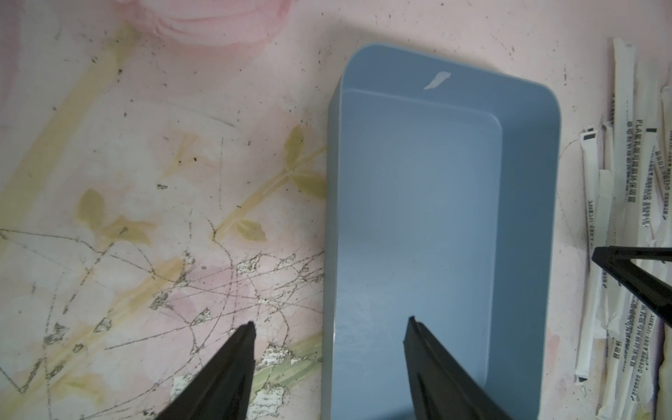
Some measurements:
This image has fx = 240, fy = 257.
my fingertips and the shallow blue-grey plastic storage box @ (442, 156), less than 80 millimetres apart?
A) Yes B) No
B
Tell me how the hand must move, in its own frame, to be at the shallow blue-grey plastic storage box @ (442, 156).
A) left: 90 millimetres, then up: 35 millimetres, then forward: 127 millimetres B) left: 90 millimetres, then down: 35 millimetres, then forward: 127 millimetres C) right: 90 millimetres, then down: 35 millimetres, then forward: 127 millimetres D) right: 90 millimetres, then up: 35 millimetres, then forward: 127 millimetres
D
